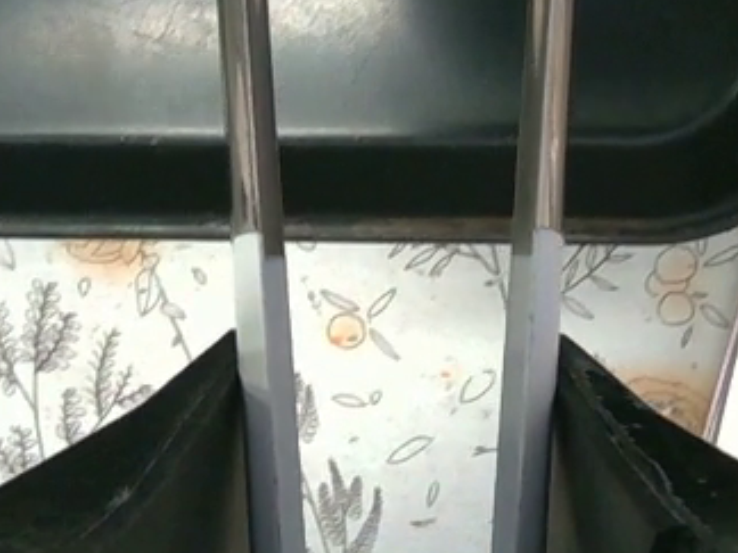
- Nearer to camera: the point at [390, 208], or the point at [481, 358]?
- The point at [390, 208]
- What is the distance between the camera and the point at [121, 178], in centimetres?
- 22cm
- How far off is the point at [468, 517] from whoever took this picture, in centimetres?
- 25cm
